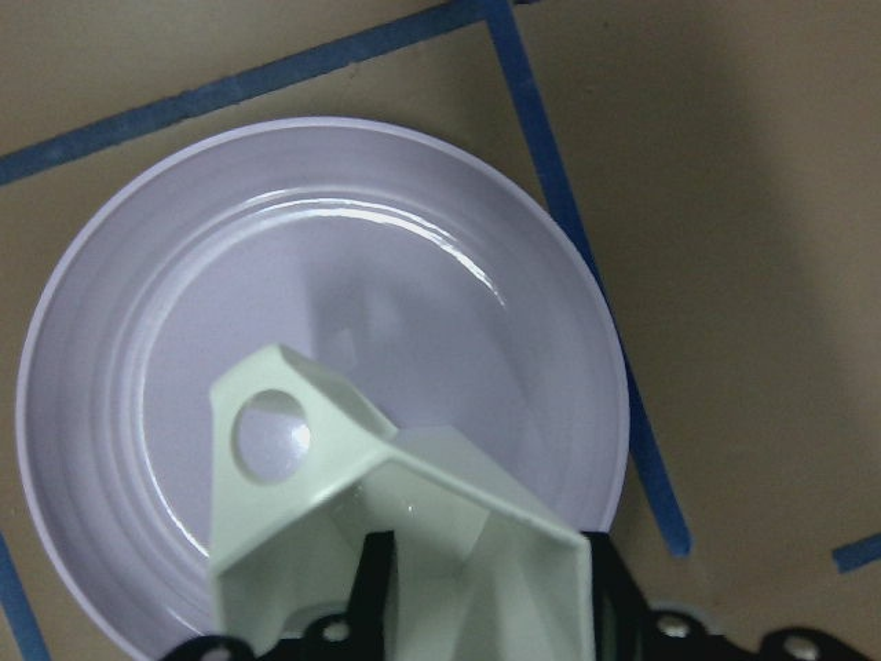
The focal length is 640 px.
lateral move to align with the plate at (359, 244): left 4.2 cm
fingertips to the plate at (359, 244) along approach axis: 7.2 cm
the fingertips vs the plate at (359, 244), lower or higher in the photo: lower
